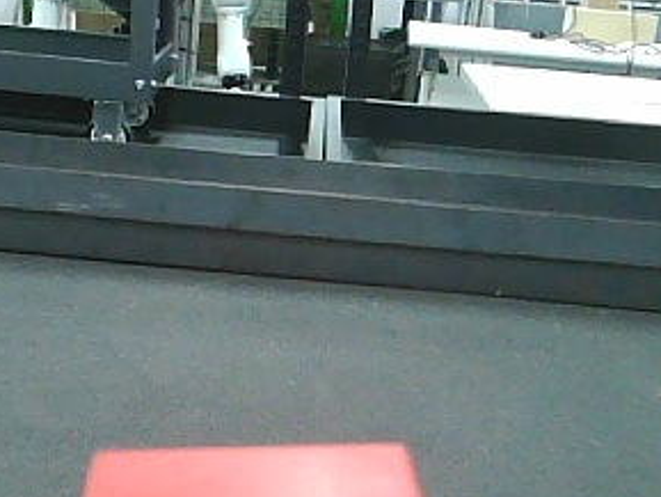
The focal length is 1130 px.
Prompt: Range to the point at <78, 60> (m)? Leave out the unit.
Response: 1.623

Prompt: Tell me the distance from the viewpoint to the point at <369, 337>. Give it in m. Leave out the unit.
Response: 0.880

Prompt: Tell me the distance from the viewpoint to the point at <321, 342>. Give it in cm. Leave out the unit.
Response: 86.2

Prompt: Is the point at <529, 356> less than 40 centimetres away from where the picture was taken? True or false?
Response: False

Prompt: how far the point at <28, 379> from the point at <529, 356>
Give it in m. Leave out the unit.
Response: 0.376

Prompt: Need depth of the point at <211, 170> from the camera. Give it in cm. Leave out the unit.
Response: 116.5

